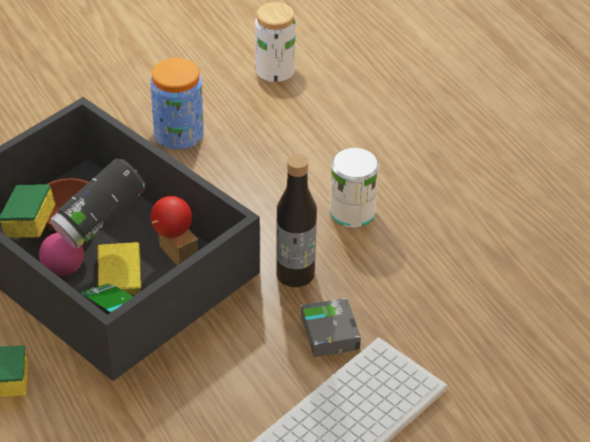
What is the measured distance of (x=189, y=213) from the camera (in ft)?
7.078

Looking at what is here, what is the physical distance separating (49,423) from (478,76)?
3.378 ft

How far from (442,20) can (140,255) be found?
2.660 feet

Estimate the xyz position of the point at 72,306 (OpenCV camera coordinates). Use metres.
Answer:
(-0.312, 0.119, 2.007)

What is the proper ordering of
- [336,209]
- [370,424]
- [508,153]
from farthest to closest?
[508,153] > [336,209] > [370,424]

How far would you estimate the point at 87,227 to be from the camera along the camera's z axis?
6.899ft

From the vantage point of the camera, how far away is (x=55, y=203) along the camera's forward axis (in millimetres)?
2283

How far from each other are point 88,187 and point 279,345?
14.44 inches

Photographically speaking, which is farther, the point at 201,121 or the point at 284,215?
the point at 201,121

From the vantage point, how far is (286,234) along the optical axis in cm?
210.6

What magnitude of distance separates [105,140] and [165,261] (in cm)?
23.8

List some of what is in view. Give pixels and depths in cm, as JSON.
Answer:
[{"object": "jar", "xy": [177, 103], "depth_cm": 232.7}]

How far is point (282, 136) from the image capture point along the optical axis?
95.71 inches

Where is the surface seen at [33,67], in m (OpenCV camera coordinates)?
(-0.466, -0.274, 2.557)

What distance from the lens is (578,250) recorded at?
7.368 ft

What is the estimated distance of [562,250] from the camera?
224.5 cm

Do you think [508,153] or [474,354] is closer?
[474,354]

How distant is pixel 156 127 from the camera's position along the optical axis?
2387 millimetres
